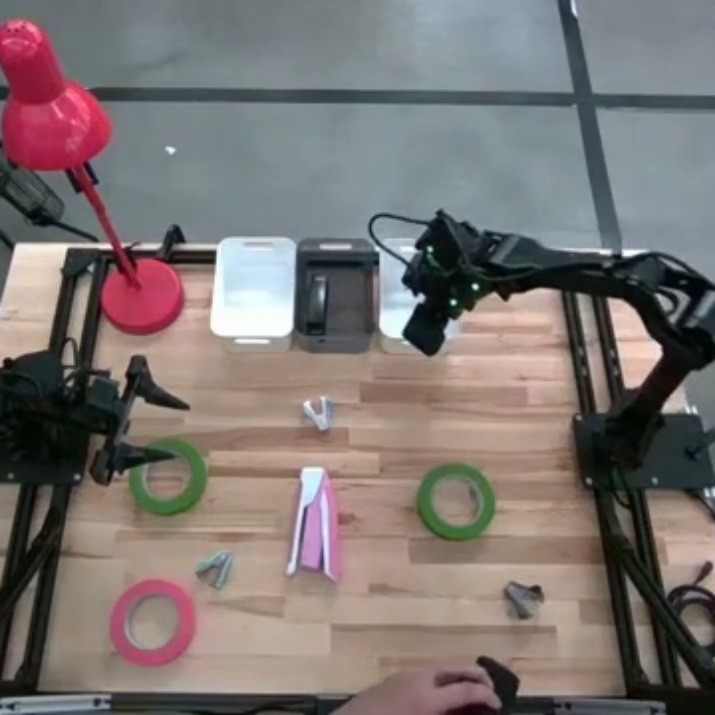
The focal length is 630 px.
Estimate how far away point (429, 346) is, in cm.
96.4
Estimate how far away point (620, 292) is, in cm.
72.6
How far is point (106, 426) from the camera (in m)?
0.851
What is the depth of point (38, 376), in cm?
78.8
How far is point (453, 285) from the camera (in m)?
0.939
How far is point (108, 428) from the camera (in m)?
0.857
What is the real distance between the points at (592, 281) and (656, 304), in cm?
7.8
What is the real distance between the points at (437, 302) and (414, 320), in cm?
5.0
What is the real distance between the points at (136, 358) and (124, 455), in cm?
14.0
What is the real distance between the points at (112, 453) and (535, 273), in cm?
59.8
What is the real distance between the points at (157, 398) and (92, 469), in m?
0.136
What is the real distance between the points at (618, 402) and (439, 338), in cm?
27.1
